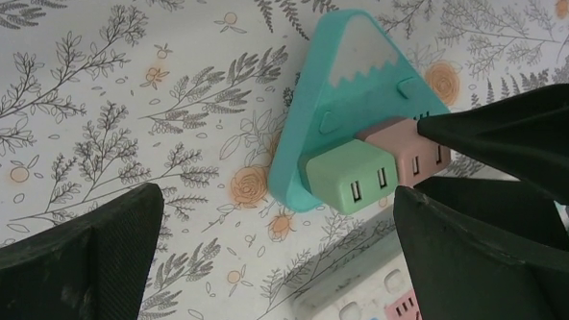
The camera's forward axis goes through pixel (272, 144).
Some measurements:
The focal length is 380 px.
**Using camera axes x forward, y right, z up, what displacement in cm would take the gripper's fingertips to the teal power strip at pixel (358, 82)?**
9.4, 5.4, 5.9

**In cm, what is the displacement from the camera's optical center to the pale green plug? Use the axes x forward, y right, z up.**
20.1, 4.2, -1.6

